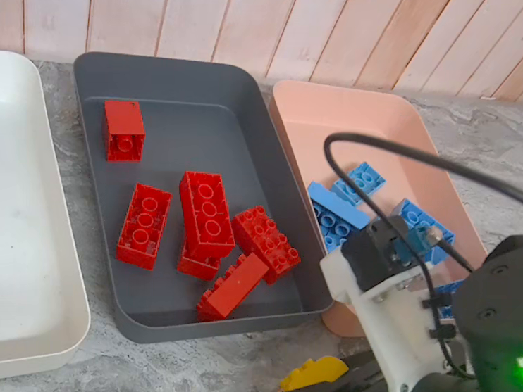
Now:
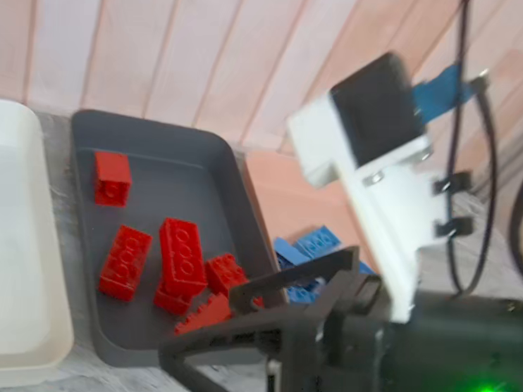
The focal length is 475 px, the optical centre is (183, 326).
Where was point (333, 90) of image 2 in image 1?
moved
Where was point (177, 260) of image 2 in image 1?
[201, 220]
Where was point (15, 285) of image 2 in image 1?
[27, 261]
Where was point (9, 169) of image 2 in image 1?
[12, 131]
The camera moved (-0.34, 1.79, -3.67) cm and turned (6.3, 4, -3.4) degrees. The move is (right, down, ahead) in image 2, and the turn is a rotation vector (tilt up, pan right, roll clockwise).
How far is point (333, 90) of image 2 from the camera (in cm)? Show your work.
In image 1: it moved, so can't triangulate
Depth by eye: about 18.0 cm
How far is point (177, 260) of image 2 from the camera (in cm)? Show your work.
In image 1: (201, 220)
Lens distortion: small, but non-square pixels can throw off triangulation
Depth by eye: about 42.4 cm
